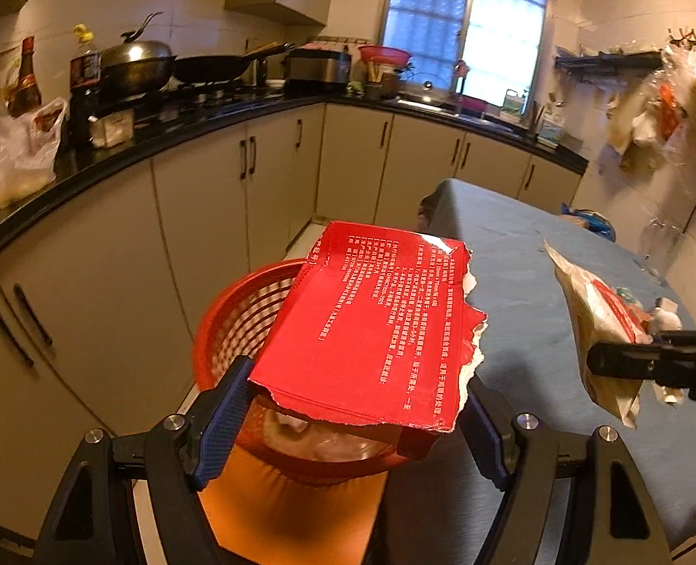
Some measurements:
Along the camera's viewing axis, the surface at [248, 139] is 84.3 centimetres out.
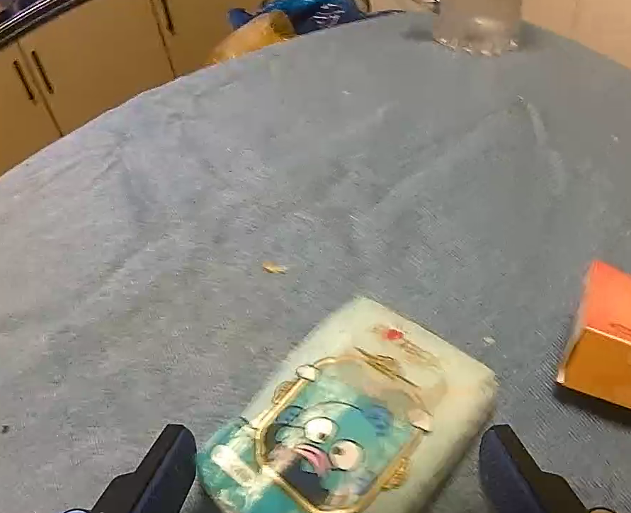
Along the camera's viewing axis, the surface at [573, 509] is 6.6 centimetres out.
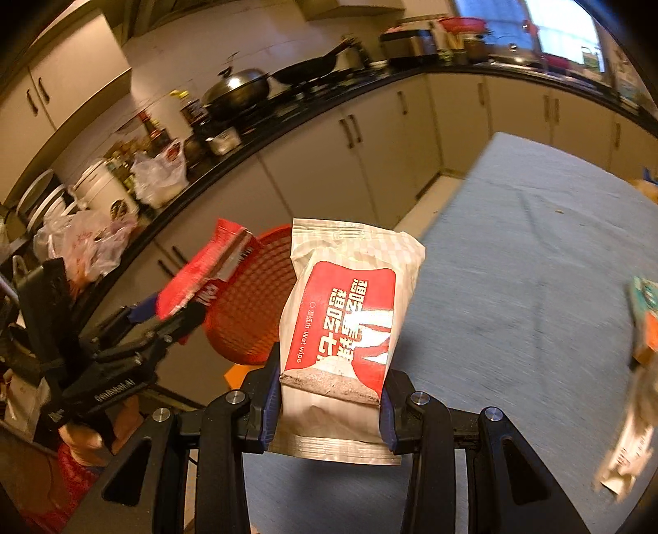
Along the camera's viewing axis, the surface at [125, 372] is 11.1 centimetres out.
